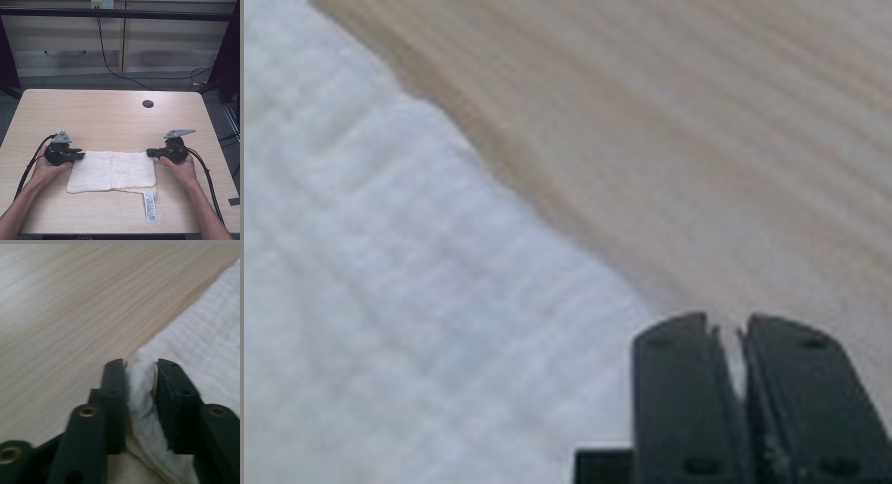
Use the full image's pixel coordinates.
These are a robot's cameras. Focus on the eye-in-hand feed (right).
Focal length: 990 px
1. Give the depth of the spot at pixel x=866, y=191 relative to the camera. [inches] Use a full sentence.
Along the camera's viewing axis, the spot at pixel x=866, y=191 is 6.1 in out.
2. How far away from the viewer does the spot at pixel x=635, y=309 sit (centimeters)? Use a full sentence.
Measured from the camera, the spot at pixel x=635, y=309 is 15.1 cm away.
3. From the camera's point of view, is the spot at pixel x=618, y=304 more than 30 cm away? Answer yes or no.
No
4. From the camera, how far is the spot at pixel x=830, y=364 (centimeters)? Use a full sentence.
The estimated depth of the spot at pixel x=830, y=364 from the camera is 9.1 cm.
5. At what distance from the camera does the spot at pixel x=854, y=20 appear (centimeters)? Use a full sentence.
Seen from the camera, the spot at pixel x=854, y=20 lies at a depth of 18.1 cm.
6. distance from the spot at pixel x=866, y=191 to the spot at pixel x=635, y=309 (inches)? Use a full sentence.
A string stretched from the spot at pixel x=866, y=191 to the spot at pixel x=635, y=309 would measure 1.6 in.
